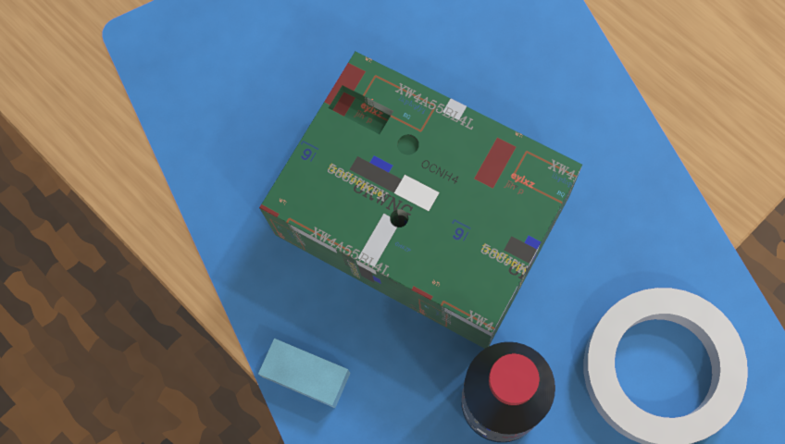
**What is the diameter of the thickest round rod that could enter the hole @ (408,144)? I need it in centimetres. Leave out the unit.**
1.6

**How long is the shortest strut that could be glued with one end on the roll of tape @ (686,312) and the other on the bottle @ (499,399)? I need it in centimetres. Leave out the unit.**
3.5

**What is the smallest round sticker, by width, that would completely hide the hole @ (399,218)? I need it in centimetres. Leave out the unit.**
1.4

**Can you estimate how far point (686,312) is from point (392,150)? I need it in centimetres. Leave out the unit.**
24.6

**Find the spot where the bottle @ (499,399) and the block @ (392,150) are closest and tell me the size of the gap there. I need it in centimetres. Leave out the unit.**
1.1

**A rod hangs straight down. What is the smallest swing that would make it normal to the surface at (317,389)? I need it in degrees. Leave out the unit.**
0

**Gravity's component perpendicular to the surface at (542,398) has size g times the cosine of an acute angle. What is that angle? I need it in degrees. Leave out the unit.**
60

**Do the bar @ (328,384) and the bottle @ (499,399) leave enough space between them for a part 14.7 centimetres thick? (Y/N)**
N.

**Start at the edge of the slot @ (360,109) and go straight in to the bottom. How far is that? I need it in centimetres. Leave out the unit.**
1.3

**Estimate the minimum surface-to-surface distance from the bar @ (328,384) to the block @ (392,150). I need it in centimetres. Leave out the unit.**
6.5

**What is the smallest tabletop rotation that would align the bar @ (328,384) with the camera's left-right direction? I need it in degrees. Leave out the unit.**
23

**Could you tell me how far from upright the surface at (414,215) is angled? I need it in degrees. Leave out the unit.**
90

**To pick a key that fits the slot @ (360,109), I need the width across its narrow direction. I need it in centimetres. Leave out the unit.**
2.1

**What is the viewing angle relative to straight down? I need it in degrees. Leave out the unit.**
16

